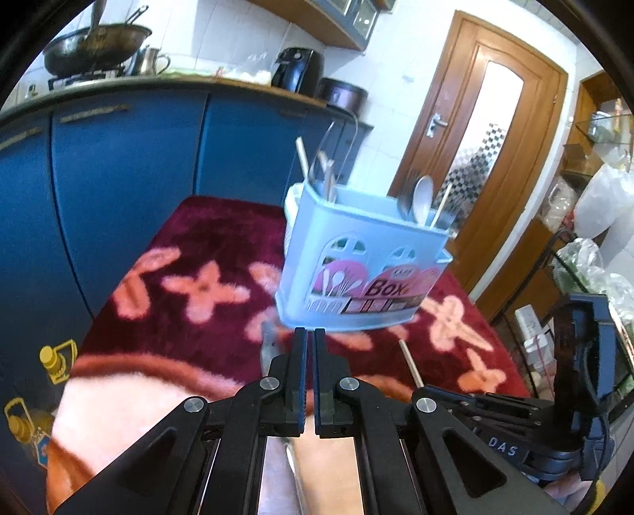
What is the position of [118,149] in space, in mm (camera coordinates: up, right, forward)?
(242, -386, 327)

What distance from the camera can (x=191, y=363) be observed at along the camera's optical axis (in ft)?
0.580

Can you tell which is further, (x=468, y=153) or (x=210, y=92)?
(x=468, y=153)

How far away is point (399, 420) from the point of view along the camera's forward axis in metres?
0.063

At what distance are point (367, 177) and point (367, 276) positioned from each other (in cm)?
150.4

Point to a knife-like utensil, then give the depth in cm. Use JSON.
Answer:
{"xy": [270, 345], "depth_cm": 22.1}

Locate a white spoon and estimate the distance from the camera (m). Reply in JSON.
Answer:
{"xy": [422, 198], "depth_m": 0.253}

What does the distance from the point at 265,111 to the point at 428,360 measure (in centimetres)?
75.8

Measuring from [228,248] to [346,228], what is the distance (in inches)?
7.90

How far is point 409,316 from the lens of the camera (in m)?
0.308

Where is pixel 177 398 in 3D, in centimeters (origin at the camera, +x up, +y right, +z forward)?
(-9.7, -10.2, 14.7)

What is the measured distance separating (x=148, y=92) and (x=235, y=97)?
0.842 ft

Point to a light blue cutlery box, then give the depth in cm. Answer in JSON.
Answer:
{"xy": [357, 254], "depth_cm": 20.7}

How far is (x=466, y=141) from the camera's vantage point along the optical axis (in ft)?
3.677

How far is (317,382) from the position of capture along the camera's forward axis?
3.18 inches

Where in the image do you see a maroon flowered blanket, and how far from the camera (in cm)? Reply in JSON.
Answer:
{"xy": [206, 238], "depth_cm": 33.3}

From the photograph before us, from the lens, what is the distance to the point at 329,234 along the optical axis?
7.54 inches

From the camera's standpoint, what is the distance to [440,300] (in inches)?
14.76

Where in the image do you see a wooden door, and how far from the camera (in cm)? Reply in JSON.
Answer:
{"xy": [476, 131], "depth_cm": 105.7}

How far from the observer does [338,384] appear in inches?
3.04

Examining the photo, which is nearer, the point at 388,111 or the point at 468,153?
the point at 468,153

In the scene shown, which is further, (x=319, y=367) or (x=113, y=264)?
(x=113, y=264)
